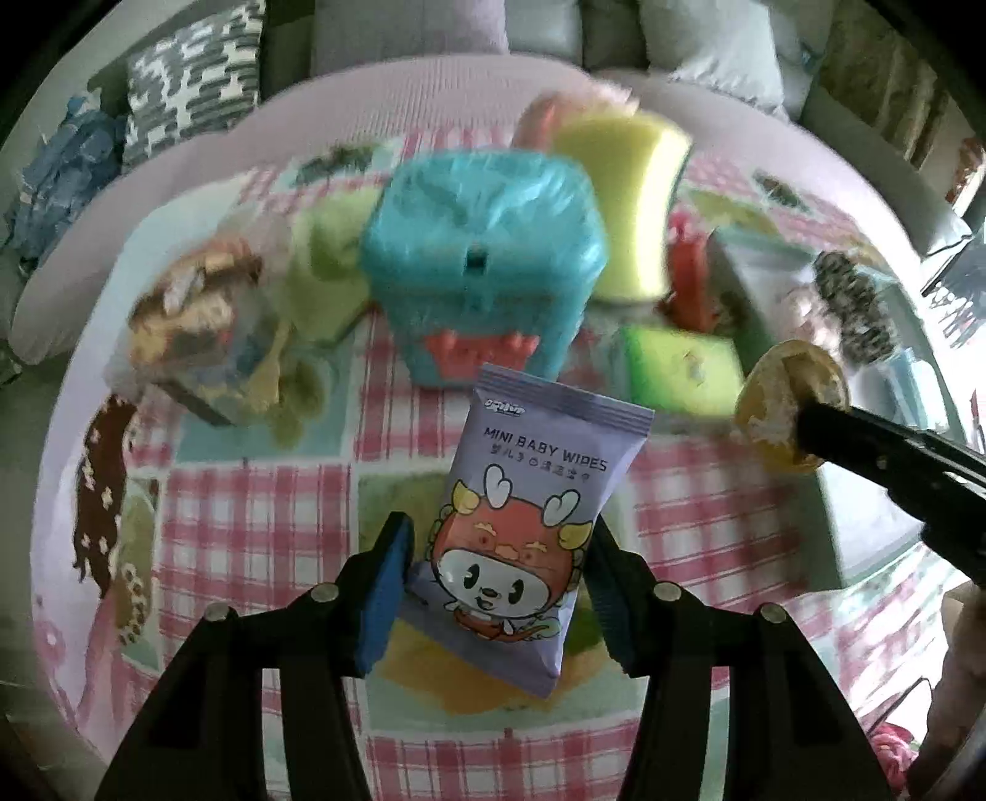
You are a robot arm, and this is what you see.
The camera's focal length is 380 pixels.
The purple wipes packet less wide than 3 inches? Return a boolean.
true
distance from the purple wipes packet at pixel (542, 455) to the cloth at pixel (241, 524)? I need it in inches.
5.7 inches
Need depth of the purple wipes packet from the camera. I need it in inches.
4.5 inches
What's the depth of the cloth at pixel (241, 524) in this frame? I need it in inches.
5.8 inches
